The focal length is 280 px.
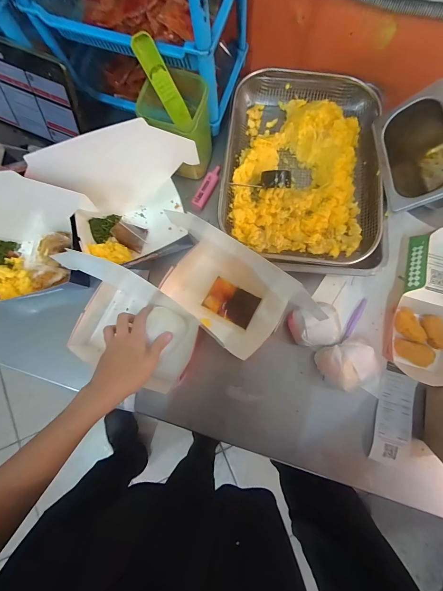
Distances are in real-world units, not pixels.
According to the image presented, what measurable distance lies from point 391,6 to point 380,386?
2.056ft

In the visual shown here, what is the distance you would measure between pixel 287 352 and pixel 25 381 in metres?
1.326

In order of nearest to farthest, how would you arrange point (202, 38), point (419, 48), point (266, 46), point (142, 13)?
point (202, 38) < point (142, 13) < point (419, 48) < point (266, 46)

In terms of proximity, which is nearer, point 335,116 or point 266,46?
point 335,116

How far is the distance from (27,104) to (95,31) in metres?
0.185

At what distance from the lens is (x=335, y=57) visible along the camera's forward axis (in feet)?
1.795

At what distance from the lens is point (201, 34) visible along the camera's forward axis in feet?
1.185

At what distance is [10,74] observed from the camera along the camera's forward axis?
48.1 cm

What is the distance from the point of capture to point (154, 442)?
1.242 metres

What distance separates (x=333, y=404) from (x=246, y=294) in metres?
0.232

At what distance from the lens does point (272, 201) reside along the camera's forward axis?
0.509 metres

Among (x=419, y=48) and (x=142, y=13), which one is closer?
(x=142, y=13)

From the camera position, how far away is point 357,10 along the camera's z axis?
0.458 meters

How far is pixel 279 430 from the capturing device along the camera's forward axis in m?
0.463

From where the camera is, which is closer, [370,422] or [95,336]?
[370,422]

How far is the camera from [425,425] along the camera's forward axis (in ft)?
1.440

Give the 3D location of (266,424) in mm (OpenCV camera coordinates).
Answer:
(76, 212, 467)

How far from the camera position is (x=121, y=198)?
528 millimetres

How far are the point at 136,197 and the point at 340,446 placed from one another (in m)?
0.561

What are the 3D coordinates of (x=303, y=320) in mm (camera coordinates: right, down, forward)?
(133, 40, 444)

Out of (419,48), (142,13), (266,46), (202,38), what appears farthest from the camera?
(266,46)

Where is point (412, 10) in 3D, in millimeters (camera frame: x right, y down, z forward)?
(313, -464, 424)

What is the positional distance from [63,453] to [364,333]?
0.466 m
